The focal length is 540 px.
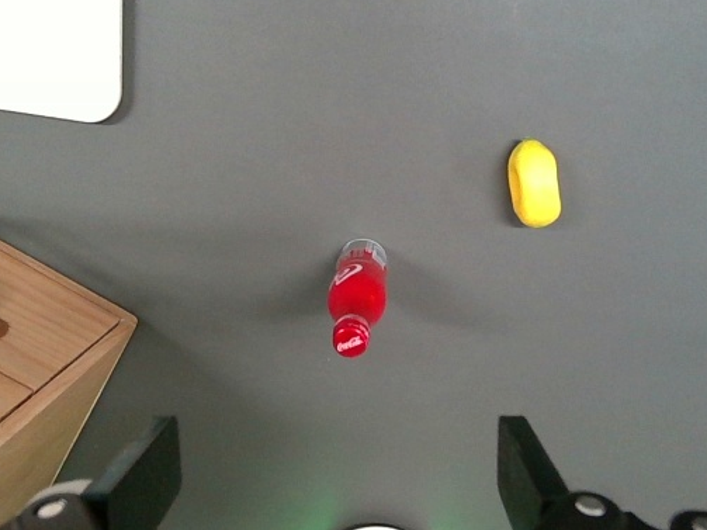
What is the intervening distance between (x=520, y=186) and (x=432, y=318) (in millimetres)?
178

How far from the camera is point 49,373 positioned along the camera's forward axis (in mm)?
486

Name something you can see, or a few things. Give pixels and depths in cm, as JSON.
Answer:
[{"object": "coke bottle", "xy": [357, 298], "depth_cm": 44.7}, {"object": "cream tray", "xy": [10, 9], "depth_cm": 51.7}, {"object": "yellow lemon", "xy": [534, 184], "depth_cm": 49.8}]

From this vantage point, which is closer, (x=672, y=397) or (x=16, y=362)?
(x=16, y=362)

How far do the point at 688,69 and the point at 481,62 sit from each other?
0.20 m

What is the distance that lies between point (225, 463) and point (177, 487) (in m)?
0.58

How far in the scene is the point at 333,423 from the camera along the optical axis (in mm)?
653

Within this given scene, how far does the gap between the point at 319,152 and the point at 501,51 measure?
0.20m

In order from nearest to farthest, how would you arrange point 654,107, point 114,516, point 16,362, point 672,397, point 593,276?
1. point 114,516
2. point 16,362
3. point 654,107
4. point 593,276
5. point 672,397

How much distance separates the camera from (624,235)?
1.830ft

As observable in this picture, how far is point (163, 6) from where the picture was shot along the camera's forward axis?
0.51 meters

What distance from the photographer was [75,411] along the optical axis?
57.9cm

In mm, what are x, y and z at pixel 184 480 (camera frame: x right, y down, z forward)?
(-211, 269, 693)

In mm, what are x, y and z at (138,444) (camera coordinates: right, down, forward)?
(-49, 41, 125)

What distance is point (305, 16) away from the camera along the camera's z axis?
0.51 metres

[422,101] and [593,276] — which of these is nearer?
[422,101]

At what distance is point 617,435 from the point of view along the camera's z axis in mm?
637

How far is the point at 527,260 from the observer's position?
573 mm
